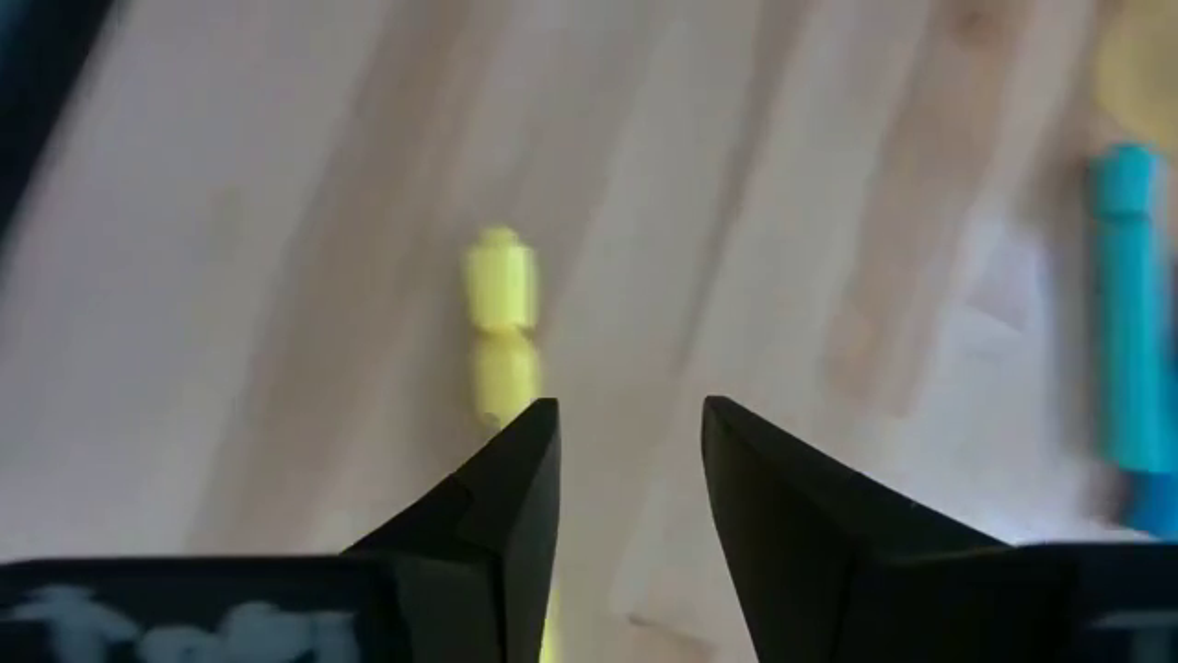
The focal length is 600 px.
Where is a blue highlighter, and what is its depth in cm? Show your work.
Location: (1131, 238)
Opposite edges: (1124, 144), (1143, 528)
Apparent span = sqrt((1143 - 1124)**2 + (528 - 144)**2) = 384 px
Real span ~ 14.7 cm
Depth = focal length * real span / apparent span = 600 * 14.7 / 384 = 23.0 cm
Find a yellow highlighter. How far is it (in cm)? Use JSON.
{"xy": [501, 258], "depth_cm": 17.5}
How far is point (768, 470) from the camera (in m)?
0.077
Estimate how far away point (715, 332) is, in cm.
19.7
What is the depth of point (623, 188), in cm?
19.0
